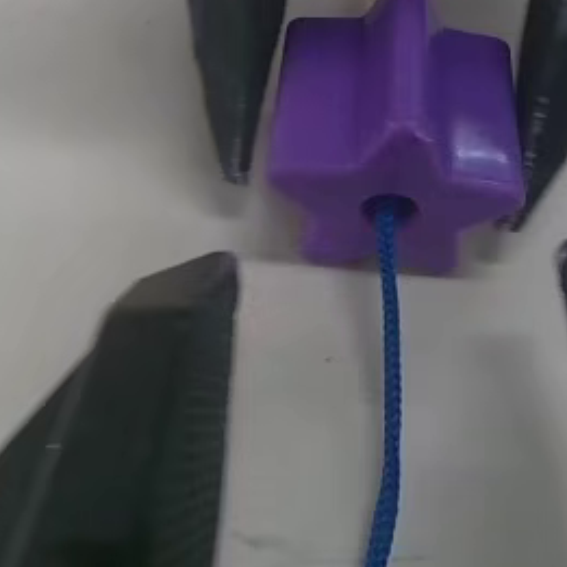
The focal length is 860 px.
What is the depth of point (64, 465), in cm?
6.1
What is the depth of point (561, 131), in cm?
11.0
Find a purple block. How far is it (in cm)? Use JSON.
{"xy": [398, 109], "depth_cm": 10.0}
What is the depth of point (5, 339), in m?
0.110
